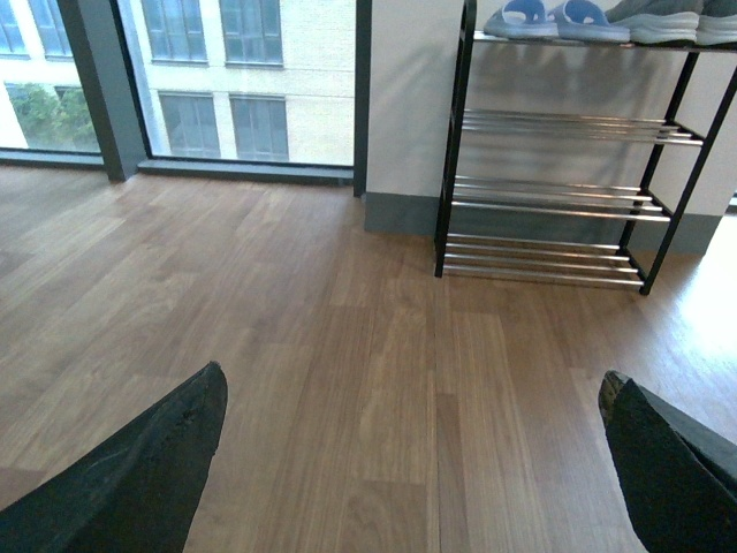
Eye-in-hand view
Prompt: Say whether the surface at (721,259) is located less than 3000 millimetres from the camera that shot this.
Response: yep

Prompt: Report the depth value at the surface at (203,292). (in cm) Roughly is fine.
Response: Its depth is about 101 centimetres.

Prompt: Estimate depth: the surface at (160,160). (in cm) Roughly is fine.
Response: Roughly 169 centimetres from the viewpoint.

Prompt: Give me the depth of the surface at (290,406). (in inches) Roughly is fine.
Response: The surface at (290,406) sits about 29 inches away.

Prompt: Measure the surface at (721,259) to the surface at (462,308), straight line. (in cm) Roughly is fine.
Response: Around 77 centimetres, point to point.

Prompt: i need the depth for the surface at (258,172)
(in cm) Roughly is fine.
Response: Estimated at 163 centimetres.

